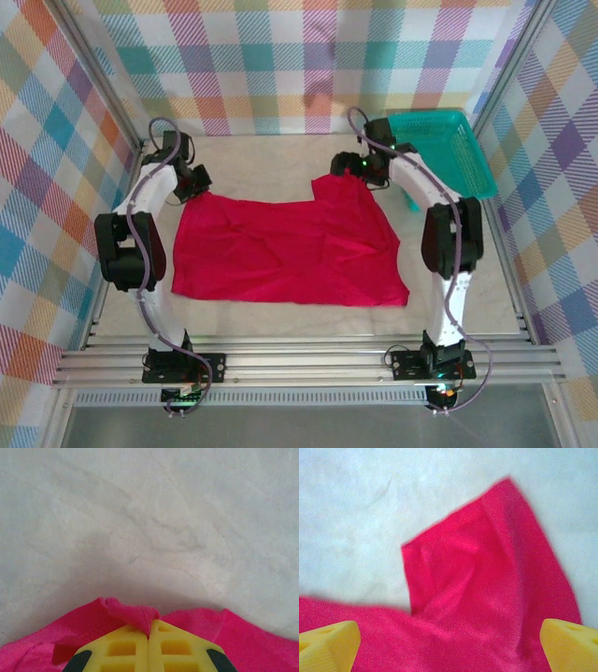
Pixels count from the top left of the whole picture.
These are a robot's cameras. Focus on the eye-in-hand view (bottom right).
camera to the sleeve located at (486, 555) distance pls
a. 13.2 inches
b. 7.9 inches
b. 7.9 inches
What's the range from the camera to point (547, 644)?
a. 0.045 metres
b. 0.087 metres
b. 0.087 metres
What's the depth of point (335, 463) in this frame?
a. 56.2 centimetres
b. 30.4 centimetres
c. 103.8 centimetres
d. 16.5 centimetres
b. 30.4 centimetres
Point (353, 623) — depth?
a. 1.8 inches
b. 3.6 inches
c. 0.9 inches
b. 3.6 inches
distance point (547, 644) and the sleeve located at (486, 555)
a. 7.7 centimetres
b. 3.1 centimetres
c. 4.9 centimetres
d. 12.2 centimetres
d. 12.2 centimetres
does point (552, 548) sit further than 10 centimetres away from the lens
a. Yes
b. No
a. Yes
